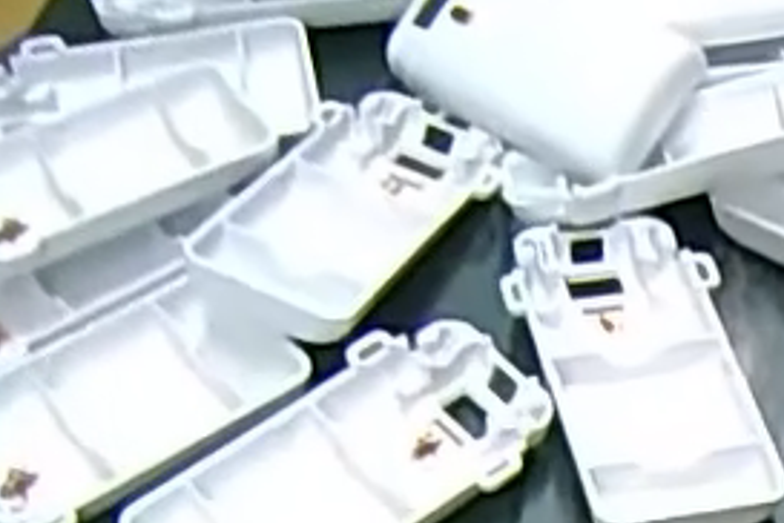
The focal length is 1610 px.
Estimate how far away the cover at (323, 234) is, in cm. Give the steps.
Edges: (246, 310), (445, 118)
Real size ≈ 7.0 cm
Size in the image = √((445 - 246)² + (310 - 118)²) = 277 px
Distance = focal length · real size / size in the image = 1610 · 7.0 / 277 = 40.7 cm
